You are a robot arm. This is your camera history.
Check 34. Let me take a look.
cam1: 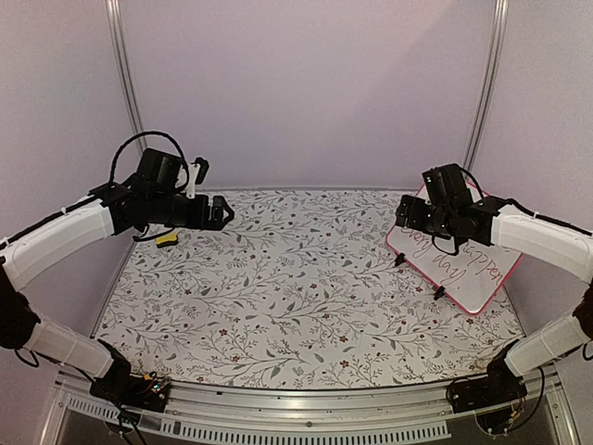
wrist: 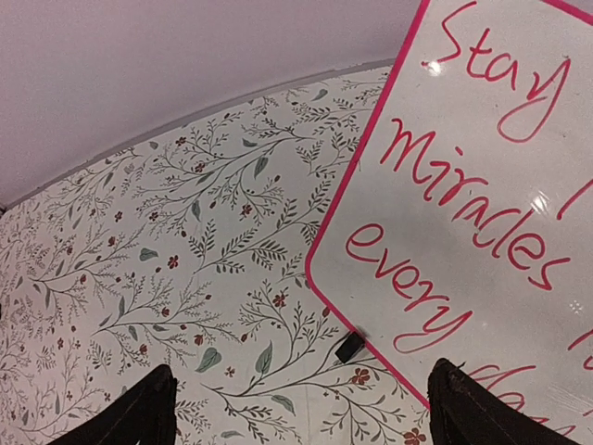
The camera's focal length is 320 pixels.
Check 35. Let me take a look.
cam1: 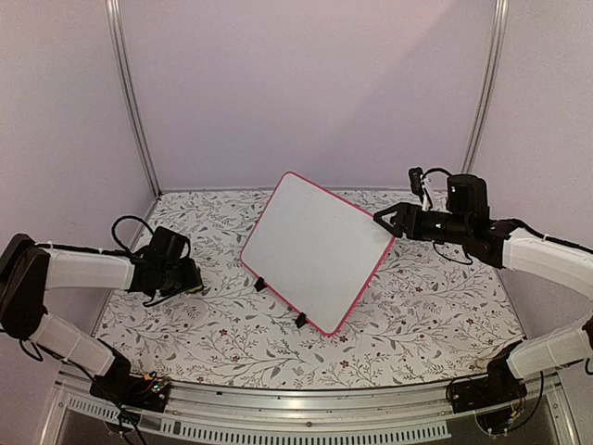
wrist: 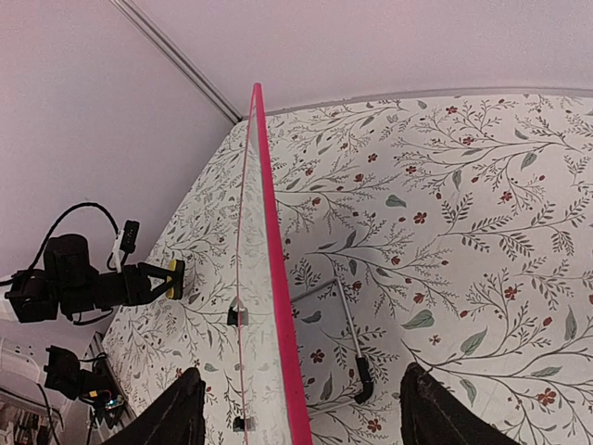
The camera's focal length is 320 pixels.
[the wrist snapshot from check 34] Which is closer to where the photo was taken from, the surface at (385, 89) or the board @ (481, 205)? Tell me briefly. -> The closer one is the board @ (481, 205).
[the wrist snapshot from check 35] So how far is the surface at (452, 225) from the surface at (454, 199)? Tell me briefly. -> Around 35 mm, point to point.
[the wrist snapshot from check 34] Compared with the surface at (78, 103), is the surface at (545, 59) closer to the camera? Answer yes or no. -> yes
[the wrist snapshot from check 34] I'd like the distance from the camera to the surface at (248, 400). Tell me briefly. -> Around 263 mm.
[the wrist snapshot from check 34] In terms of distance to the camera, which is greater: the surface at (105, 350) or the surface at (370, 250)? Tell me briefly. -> I'd go with the surface at (105, 350).
